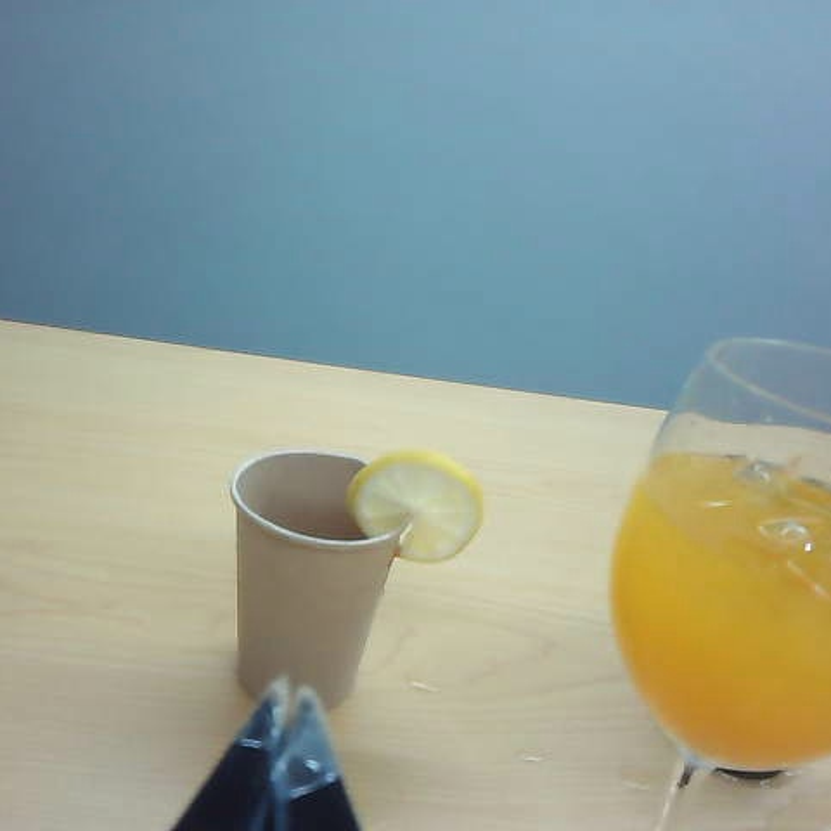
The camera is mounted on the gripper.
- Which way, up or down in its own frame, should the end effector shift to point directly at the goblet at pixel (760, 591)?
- Down.
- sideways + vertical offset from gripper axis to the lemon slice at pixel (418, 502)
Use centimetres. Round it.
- Right: 3 cm and down: 10 cm.
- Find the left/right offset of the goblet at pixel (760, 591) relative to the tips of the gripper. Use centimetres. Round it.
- Right: 9 cm.
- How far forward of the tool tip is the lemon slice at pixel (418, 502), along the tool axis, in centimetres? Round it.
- Approx. 19 cm.
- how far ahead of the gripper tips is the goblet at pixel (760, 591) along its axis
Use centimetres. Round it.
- Approx. 6 cm.
